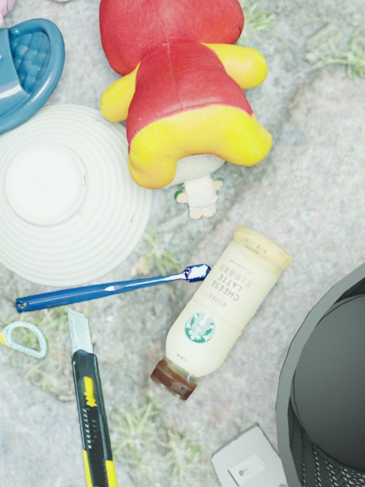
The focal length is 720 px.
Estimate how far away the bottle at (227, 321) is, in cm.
64.7
